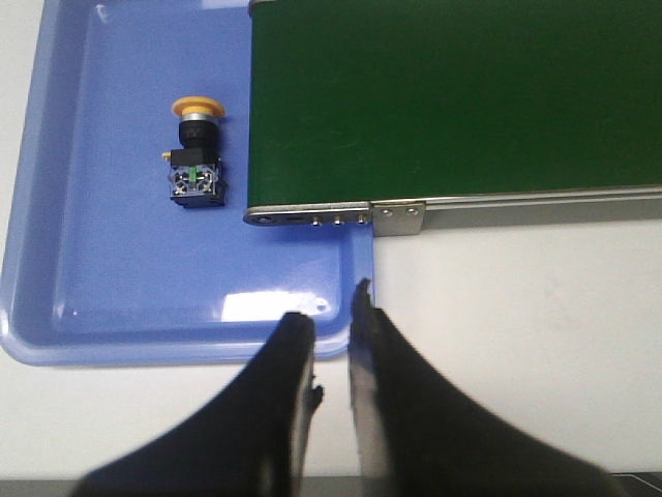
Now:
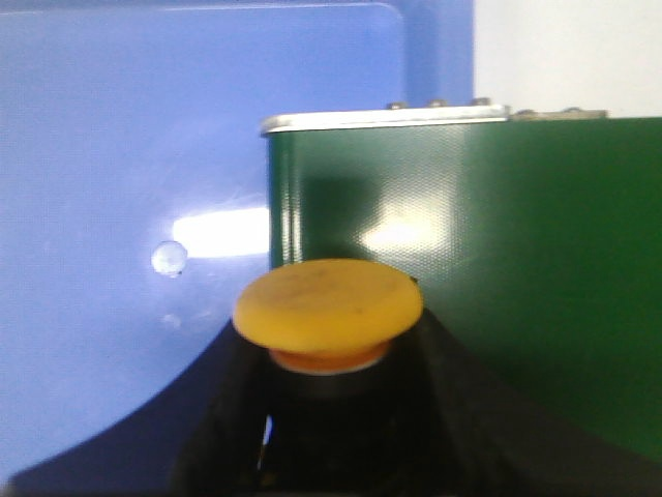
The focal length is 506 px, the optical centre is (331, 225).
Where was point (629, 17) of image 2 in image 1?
out of view
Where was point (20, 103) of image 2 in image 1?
[131, 39]
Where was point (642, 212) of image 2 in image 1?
[429, 27]
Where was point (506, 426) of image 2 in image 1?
on the gripper
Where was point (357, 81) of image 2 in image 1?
hidden
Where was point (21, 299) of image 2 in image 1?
[118, 134]
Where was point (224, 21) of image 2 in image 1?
out of view
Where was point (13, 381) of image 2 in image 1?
[108, 177]
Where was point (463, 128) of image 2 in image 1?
out of view
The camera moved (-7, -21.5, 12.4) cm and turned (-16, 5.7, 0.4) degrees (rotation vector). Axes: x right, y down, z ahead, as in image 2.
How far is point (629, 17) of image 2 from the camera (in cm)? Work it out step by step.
In image 1: out of view, so can't triangulate
Depth by eye: about 23.9 cm
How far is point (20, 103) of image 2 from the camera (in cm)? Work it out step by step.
In image 1: (131, 39)
Lens distortion: small
With the camera's turn undone = (131, 39) rotated by (16, -5.7, -0.4) degrees = (28, -159)
Parallax in y = -159 - 103 = -262 px
Pixels from centre = -159 - 225 = -384 px
Depth = (focal length * move down - pixels from centre * move ahead) / parallax = (506 * (-21.5) - (-384) * 12.4) / (-262) = (-10879 - (-4761.6)) / (-262) = -6117.4 / (-262) = 23.3 cm
